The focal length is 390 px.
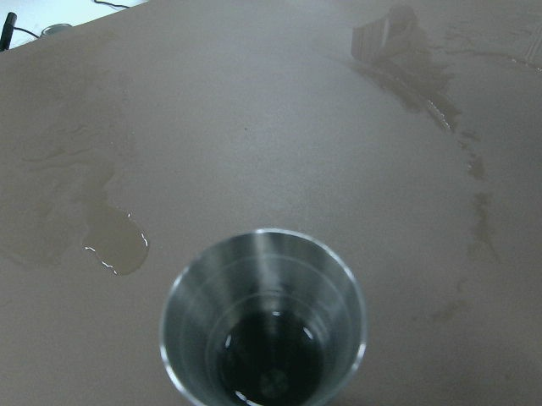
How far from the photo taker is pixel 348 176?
28.6 cm

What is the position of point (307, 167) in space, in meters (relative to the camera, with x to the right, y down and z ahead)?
(0.027, -0.028, 0.294)

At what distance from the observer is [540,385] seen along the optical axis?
18.4 cm

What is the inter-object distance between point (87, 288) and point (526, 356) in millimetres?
240

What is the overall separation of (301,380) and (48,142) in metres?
0.298

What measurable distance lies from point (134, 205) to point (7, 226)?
0.088m

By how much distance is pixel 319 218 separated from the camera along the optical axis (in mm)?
261

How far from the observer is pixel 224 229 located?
10.19 inches

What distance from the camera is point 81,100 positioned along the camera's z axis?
0.375 metres

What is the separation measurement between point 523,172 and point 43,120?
1.301ft

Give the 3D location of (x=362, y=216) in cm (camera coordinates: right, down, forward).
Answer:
(6.0, 0.8, 25.9)

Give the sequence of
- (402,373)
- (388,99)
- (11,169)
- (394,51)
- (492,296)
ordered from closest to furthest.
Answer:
(402,373) → (492,296) → (11,169) → (388,99) → (394,51)

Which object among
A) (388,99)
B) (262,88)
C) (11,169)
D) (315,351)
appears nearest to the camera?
(315,351)

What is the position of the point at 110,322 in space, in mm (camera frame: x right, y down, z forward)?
(-89, 65, 219)

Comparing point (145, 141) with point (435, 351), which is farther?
point (145, 141)

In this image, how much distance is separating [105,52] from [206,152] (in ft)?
0.740

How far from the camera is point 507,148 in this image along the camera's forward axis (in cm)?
29.7

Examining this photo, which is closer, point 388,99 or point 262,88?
point 388,99

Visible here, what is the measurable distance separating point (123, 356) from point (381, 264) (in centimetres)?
15.2

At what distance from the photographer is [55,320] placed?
8.71 inches

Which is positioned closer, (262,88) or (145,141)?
(145,141)

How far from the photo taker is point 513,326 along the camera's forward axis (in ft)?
0.669

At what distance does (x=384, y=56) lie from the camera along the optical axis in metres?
0.400
